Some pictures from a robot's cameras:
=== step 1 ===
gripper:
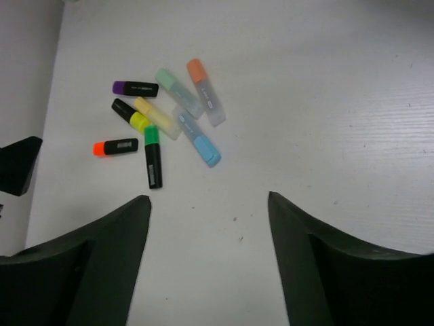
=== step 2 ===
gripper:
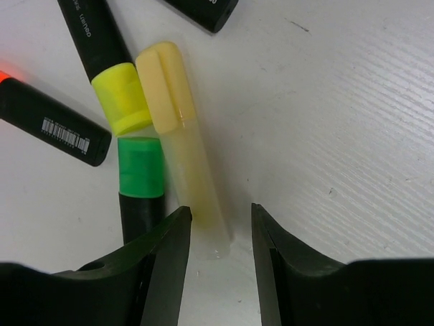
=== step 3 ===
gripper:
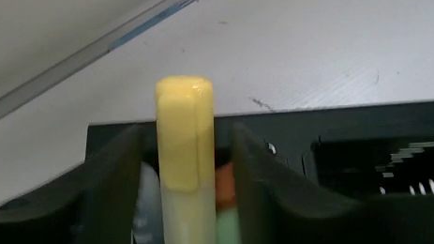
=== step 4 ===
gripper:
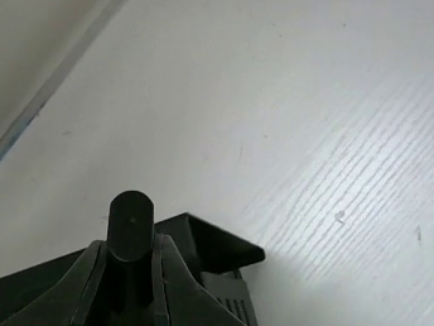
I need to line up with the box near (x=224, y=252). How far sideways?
0.041 m to the right.

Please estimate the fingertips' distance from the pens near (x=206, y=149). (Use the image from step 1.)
Roughly 0.239 m.

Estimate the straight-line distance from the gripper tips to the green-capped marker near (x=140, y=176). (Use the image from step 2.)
Around 0.048 m to the green-capped marker near (x=140, y=176).

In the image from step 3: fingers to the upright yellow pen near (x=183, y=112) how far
It's 0.015 m.

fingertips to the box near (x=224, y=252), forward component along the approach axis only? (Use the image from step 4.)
Something like 0.051 m.

